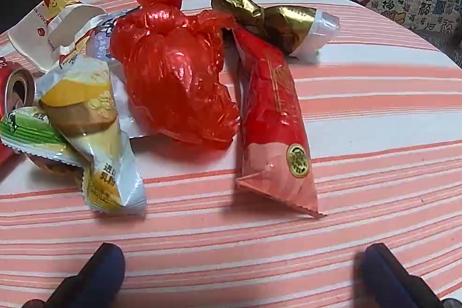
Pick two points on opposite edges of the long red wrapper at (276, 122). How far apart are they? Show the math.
Physical span ≈ 2.7 cm
Opposite edges: (241, 129), (302, 117)
Apparent span = √((302 - 241)² + (129 - 117)²) = 62 px
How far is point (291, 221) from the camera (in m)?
0.125
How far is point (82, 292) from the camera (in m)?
0.072
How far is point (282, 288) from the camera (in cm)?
10.9
